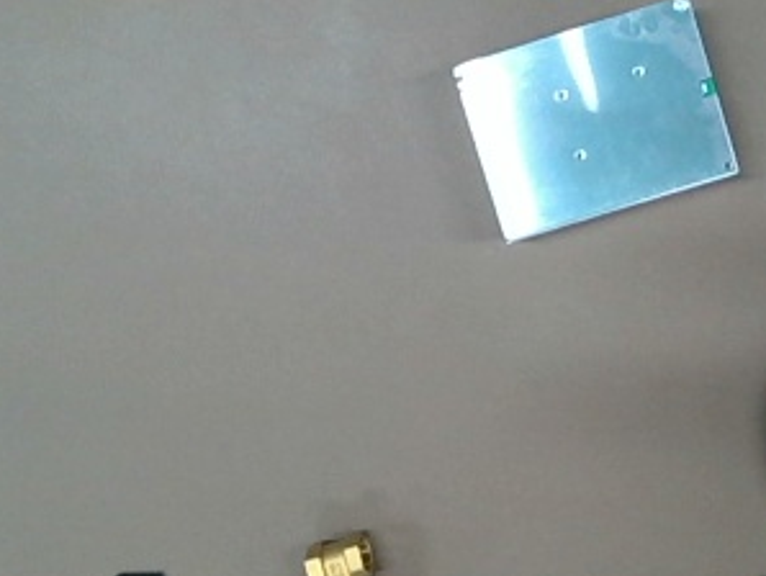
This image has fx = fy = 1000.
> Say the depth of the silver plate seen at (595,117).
52.8 centimetres.
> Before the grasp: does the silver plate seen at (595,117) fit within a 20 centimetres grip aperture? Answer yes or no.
Yes.
